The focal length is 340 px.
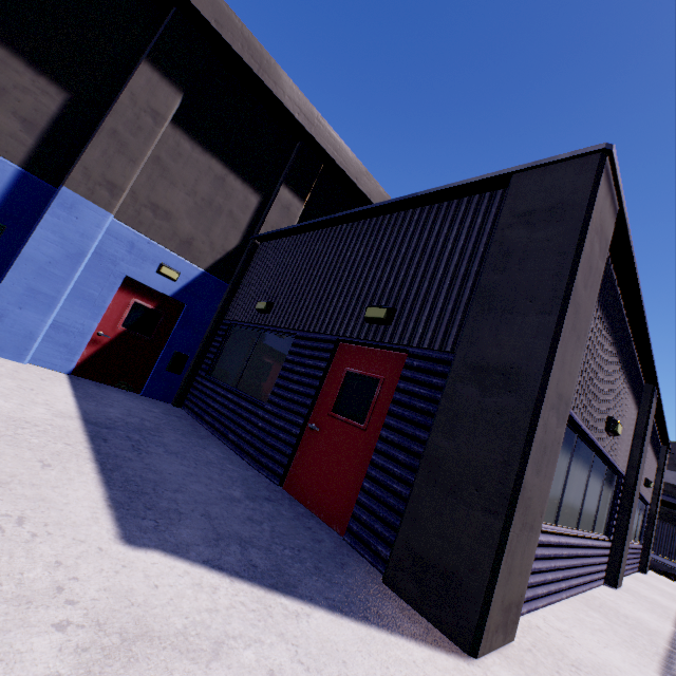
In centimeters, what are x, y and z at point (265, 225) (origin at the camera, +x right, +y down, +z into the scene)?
(-210, -326, 979)

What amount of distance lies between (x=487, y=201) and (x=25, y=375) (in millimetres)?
8041

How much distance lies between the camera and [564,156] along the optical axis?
153 inches

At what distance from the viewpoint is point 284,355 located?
6.77 metres

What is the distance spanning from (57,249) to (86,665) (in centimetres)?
775

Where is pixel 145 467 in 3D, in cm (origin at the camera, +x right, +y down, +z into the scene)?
(-225, 151, 395)

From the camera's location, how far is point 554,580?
482cm

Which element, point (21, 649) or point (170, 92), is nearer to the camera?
point (21, 649)

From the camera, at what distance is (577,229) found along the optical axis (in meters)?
3.49

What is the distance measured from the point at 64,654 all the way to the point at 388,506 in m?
3.02

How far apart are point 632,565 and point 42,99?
814 inches

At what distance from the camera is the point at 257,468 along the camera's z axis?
571 centimetres

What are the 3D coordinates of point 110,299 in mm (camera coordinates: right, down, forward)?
(-5180, -877, 7691)

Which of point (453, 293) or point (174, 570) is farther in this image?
point (453, 293)

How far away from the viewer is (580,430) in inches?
202

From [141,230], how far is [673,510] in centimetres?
4123

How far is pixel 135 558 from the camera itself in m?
2.31

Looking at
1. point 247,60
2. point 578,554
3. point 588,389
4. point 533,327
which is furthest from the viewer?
point 247,60

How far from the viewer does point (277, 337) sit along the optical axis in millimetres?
7242

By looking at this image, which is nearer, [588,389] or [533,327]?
[533,327]

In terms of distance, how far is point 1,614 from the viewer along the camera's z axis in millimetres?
1560

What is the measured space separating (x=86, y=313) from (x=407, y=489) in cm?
762

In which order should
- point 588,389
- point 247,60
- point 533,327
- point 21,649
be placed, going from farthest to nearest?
1. point 247,60
2. point 588,389
3. point 533,327
4. point 21,649
